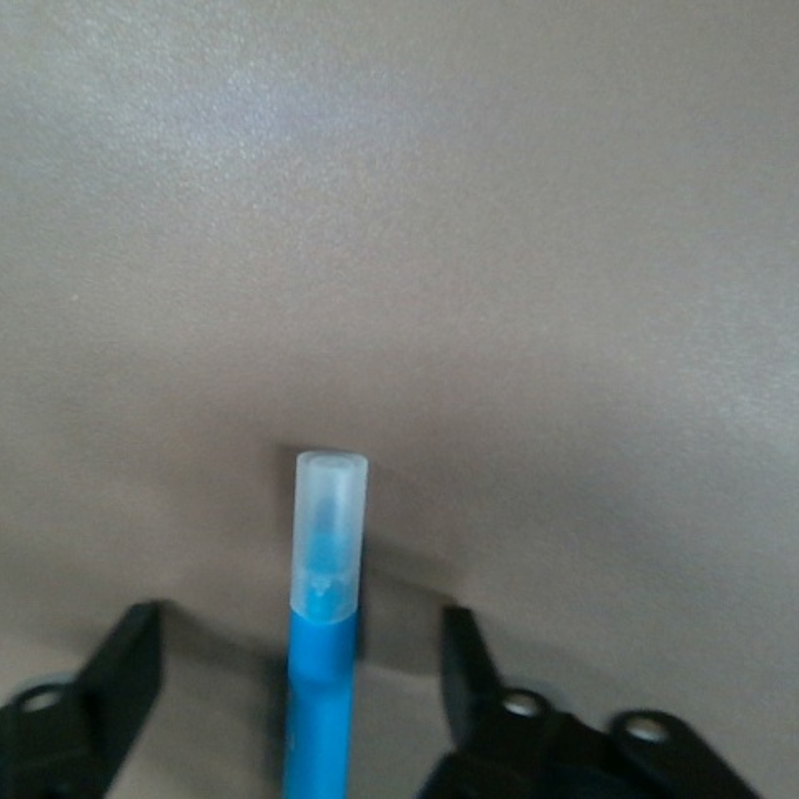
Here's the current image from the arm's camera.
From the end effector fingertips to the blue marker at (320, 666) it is 0.019 m.
